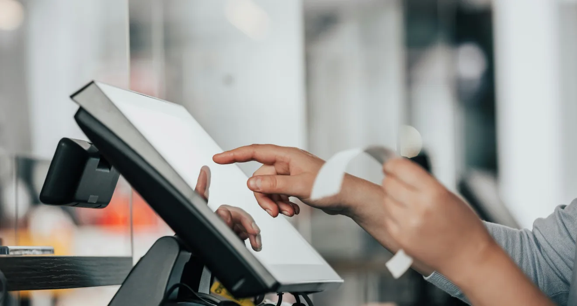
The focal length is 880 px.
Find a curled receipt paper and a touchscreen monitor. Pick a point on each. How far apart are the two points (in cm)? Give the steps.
Curled receipt paper: pixel (335, 183), depth ≈ 82.2 cm
Touchscreen monitor: pixel (189, 213), depth ≈ 81.0 cm
Gap in the image plane ≈ 13.8 cm
Depth gap = 82.2 − 81.0 = 1.2 cm
Total distance = √(gap in the image plane² + depth gap²) = √(13.8² + 1.2²) = 13.9 cm
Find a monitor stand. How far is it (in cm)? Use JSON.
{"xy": [165, 277], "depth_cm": 87.1}
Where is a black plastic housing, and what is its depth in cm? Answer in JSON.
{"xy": [79, 176], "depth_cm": 98.1}
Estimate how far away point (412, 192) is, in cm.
78.4
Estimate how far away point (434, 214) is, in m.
0.78
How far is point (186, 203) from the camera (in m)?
0.81
